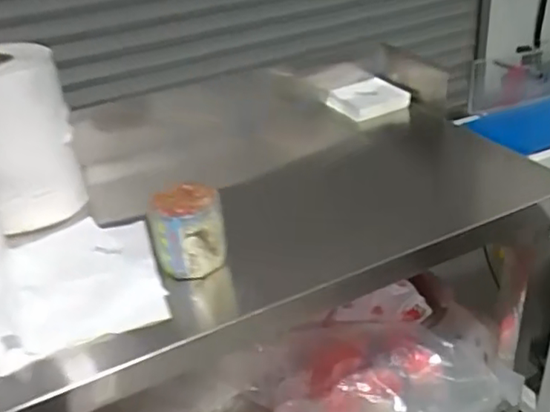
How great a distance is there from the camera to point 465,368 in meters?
1.105

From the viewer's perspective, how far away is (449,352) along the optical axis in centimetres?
111.7

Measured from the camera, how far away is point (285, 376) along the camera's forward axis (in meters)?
1.057

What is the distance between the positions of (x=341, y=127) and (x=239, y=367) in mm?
501

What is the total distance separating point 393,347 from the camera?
3.709 ft

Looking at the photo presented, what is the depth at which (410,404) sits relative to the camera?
103.1 cm

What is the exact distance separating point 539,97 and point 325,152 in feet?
1.604

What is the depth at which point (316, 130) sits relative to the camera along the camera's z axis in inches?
47.98

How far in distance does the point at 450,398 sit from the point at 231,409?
0.391 metres

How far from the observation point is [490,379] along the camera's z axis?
1.072m

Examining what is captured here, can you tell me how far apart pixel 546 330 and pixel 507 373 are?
0.321 meters

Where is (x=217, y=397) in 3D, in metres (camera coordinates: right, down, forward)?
(-0.103, 0.343, 1.068)

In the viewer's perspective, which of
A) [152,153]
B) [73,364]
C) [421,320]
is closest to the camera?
[73,364]

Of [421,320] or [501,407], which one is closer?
[501,407]

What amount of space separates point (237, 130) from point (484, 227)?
665 mm

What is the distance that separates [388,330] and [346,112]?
0.439 metres

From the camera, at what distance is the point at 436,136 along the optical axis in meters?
1.041

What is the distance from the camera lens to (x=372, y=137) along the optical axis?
101.3 cm

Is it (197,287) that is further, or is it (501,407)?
(501,407)

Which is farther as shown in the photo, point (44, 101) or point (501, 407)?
point (501, 407)

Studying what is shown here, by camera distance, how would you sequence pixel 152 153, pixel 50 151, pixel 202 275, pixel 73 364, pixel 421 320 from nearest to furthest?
1. pixel 73 364
2. pixel 202 275
3. pixel 50 151
4. pixel 152 153
5. pixel 421 320

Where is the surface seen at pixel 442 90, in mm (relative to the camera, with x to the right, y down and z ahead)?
(325, -224, 1148)

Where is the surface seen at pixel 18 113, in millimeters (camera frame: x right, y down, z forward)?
(-336, -122, 787)
